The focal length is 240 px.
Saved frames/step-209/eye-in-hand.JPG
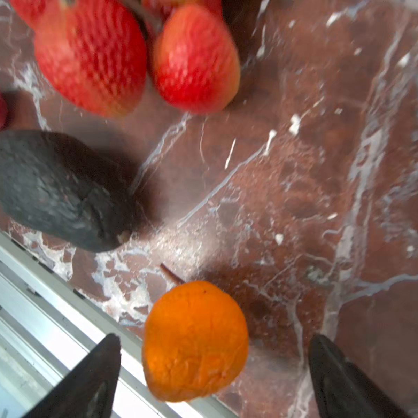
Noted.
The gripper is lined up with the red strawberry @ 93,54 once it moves 3.5 cm to the left and 9.5 cm up.
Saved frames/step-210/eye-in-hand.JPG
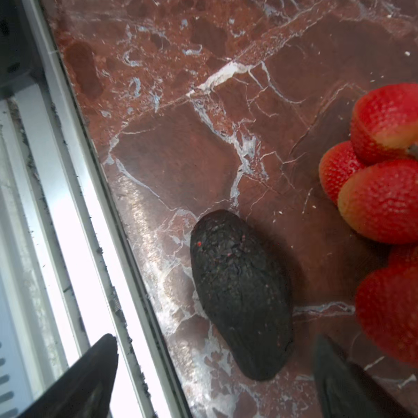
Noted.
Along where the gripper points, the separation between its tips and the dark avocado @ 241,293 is 2.5 cm.
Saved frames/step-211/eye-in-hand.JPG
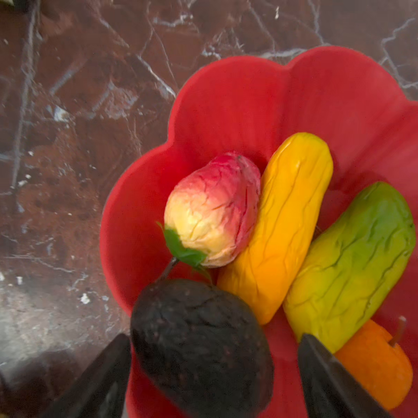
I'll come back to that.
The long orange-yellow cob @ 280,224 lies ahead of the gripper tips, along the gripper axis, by 6.0 cm.
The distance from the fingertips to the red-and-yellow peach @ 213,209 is 5.6 cm.
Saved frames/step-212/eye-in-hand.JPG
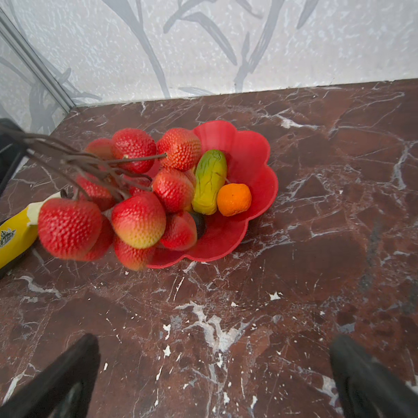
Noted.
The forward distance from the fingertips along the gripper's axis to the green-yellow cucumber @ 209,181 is 26.5 cm.
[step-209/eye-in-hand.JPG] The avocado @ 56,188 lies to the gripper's left.
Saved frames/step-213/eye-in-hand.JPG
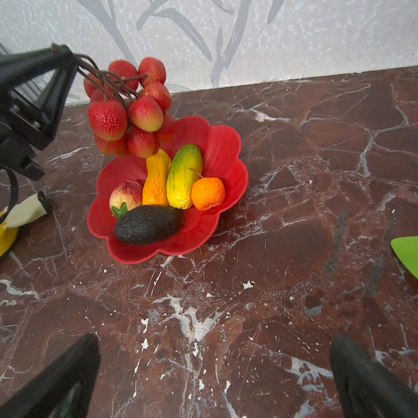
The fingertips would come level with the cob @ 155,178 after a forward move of 29.2 cm.
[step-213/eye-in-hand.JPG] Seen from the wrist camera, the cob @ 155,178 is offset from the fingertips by 8.4 cm to the left.
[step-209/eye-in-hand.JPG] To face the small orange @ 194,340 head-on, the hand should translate 0.6 cm to the left and 0.2 cm up.
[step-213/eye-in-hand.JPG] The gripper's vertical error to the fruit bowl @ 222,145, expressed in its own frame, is 0.4 cm up.
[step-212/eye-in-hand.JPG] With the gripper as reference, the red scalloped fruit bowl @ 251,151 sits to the right.
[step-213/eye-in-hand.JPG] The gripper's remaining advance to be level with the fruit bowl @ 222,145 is 32.3 cm.
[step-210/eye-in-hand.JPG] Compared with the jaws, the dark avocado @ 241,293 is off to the right.
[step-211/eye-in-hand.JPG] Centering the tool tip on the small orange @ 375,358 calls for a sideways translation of 9.5 cm to the right.
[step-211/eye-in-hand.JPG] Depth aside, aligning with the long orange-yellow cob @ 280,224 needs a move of 4.3 cm to the right and 1.7 cm up.
